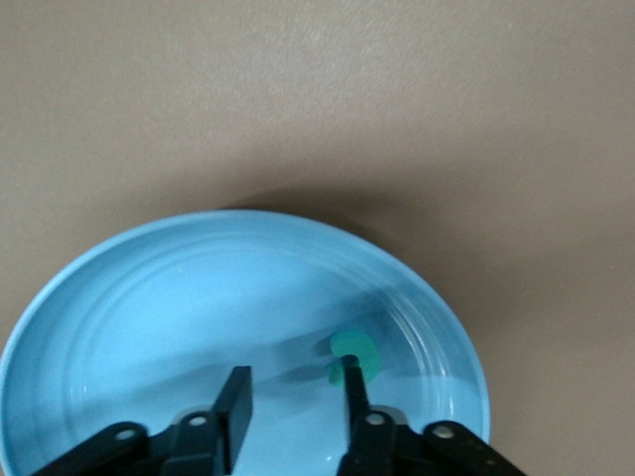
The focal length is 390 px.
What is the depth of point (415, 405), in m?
0.18
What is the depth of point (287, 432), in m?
0.18
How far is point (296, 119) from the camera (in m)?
0.15
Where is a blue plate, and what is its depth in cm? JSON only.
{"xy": [135, 336], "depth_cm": 16.6}
